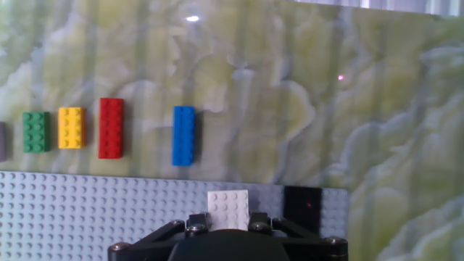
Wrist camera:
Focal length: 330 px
Q: distance between the red block seen at (112, 105) and the blue brick seen at (184, 112)? Roughly is fine.
About 6 cm
Would the blue brick seen at (184, 112) go between two walls 4 cm apart? True or false?
True
Can you estimate how long the blue brick seen at (184, 112) is? Roughly is fine.
About 5 cm
